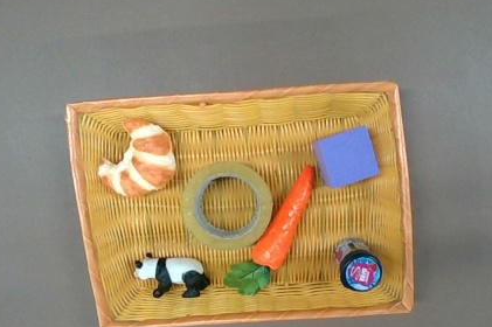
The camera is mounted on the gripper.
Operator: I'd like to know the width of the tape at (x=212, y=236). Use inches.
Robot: 4.6 inches
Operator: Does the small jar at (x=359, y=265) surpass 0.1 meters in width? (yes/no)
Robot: no
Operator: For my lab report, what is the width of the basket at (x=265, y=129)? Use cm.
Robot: 27.7 centimeters
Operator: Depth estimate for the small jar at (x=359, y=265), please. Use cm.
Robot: 52.8 centimeters
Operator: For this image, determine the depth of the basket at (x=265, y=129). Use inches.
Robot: 23.4 inches
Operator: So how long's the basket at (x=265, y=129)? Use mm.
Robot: 395 millimeters
